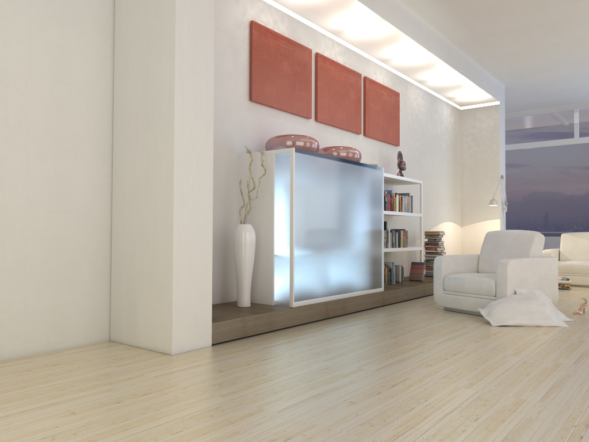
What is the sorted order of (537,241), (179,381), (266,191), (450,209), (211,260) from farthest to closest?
(450,209) → (537,241) → (266,191) → (211,260) → (179,381)

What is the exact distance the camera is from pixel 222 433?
2051mm

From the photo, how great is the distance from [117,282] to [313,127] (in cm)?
303

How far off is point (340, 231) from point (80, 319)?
8.26 feet

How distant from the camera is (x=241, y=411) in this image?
7.57ft

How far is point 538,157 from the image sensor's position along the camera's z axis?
15807mm

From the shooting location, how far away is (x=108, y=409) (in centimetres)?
232

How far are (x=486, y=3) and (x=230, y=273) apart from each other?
4.45 metres

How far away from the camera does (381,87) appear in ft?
23.4

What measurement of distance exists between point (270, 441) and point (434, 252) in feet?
20.3

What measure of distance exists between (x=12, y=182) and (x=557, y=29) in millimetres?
6883

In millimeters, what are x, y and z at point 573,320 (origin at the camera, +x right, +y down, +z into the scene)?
(2614, 934, 4775)

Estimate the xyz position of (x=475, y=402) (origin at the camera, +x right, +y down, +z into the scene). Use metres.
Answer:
(0.87, 0.87, 2.45)

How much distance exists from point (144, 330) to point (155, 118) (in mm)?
1470

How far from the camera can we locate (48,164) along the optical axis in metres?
3.45

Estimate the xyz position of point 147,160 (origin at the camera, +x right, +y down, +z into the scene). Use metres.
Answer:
(-1.03, -0.42, 3.56)

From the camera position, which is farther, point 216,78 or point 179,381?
point 216,78

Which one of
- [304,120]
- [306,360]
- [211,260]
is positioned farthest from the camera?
[304,120]

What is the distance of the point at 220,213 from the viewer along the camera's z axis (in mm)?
4692

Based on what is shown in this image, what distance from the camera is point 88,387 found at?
2648 millimetres

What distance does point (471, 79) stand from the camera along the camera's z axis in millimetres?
8102

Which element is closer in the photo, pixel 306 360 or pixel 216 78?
pixel 306 360

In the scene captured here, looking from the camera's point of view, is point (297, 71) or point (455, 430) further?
point (297, 71)
